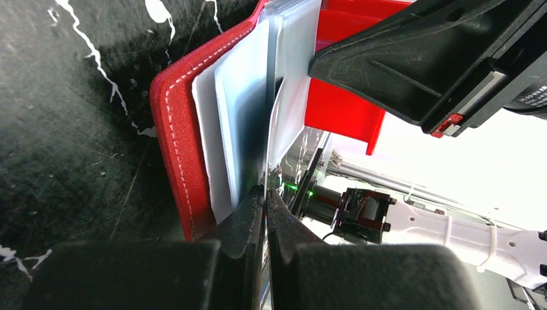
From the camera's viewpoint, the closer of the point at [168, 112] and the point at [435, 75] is the point at [168, 112].
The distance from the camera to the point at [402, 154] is 0.730 metres.
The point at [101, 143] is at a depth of 0.076 metres.
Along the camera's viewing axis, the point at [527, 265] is 0.347 metres out.
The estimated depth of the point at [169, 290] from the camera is 0.030 metres.
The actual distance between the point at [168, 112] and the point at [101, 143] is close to 0.021 metres.
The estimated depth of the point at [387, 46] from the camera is 0.161 metres.
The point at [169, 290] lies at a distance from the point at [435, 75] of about 0.187 metres.
